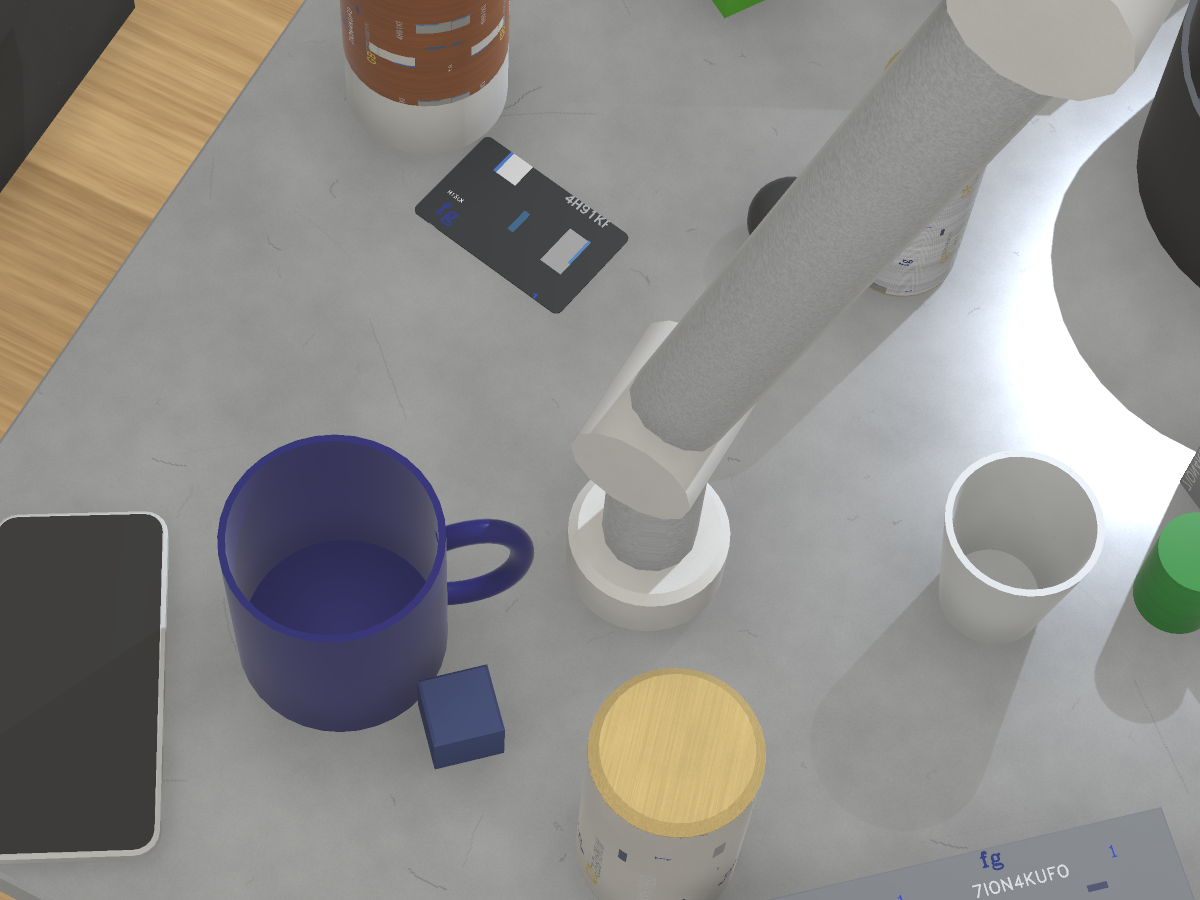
<question>I need to know: is the mug located at (x=347, y=573) nearer the camera than the can located at (x=668, y=787) is? (yes/no)</question>
<answer>No.</answer>
<question>I need to know: is the card located at (x=521, y=224) nearer the camera than the point at (x=698, y=463) is? (yes/no)</question>
<answer>No.</answer>
<question>I need to know: is the point at (x=324, y=443) nearer the camera than the point at (x=422, y=237) is? (yes/no)</question>
<answer>Yes.</answer>
<question>I need to know: is the point at (x=254, y=38) nearer the camera than the point at (x=159, y=552) is? (yes/no)</question>
<answer>No.</answer>
<question>Checking: how far is the cup located at (x=1015, y=543) from my camera right now (millimeters)? Roughly is fine.</question>
<answer>1116 millimetres.</answer>
<question>Is the point at (x=25, y=786) less than 500 millimetres away from where the picture was taken? (yes/no)</question>
<answer>No.</answer>
<question>does the point at (x=112, y=283) exceed 500 millimetres in distance from the camera
(yes/no)</question>
<answer>Yes.</answer>
<question>Distance of the cup located at (x=1015, y=543) relative to the can located at (x=668, y=787) (millimeters)? Roughly is fine.</question>
<answer>244 millimetres.</answer>
